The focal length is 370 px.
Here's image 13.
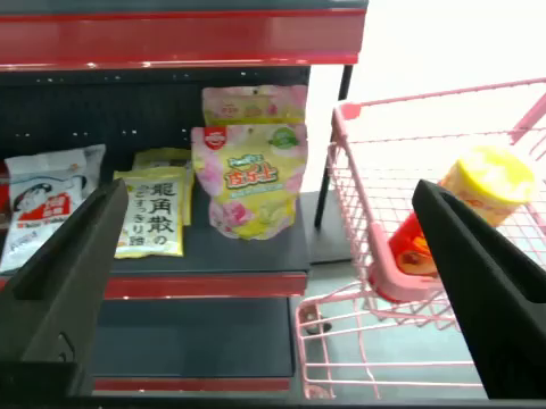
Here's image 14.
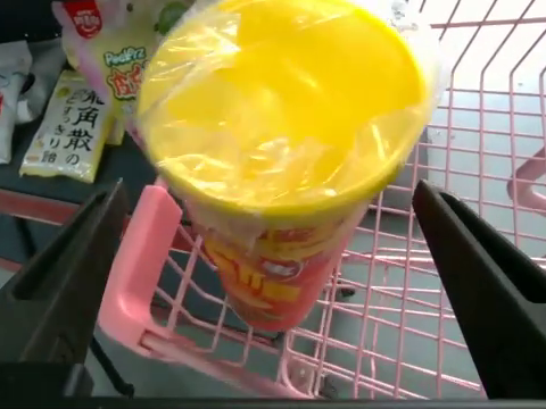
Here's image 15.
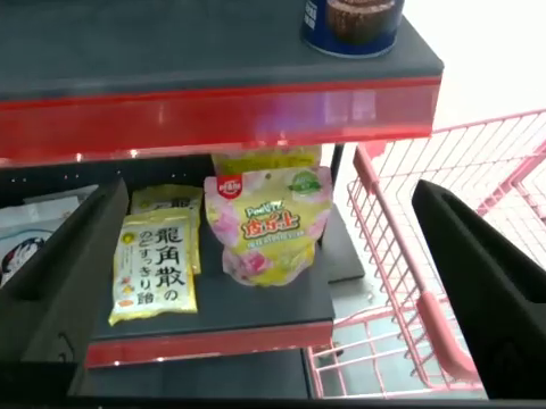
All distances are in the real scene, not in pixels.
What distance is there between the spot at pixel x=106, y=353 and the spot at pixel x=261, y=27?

I get 49 cm.

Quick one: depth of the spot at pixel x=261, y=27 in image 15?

The camera is 27 cm from the spot at pixel x=261, y=27 in image 15.

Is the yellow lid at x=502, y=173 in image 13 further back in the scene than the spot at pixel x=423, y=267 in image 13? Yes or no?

No

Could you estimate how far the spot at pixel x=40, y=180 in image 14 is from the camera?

About 49 cm from the camera.

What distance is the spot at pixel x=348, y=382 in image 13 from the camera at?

It's 93 cm away.

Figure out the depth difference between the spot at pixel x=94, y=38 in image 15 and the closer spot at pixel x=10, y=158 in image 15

I'd say 4 cm.

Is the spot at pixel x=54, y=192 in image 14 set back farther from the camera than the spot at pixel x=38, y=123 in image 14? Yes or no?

No

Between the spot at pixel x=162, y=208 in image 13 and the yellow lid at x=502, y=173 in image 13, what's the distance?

That's roughly 49 cm.

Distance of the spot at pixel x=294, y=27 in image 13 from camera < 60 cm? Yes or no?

Yes

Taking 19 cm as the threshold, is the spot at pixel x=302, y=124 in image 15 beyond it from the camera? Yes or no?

Yes

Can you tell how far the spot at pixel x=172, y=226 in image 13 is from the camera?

Depth: 62 cm.

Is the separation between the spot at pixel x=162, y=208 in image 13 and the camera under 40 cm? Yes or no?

No

